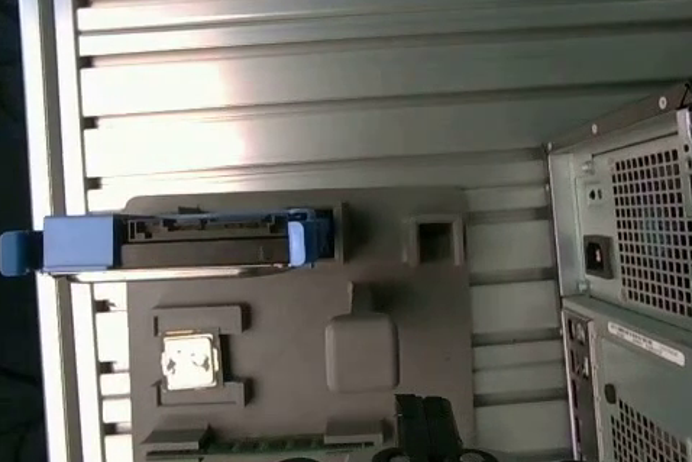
Operator: To tow the disk further from the centre of the photo, which side of it should the rope be tied to, left or right?
Robot: Left.
Operator: If you cut out the raised grey block @ (x=359, y=352) and the disk and pasted them in a row reversing their left-to-right order, which would be leftmost, the disk or the raised grey block @ (x=359, y=352)?
Robot: The raised grey block.
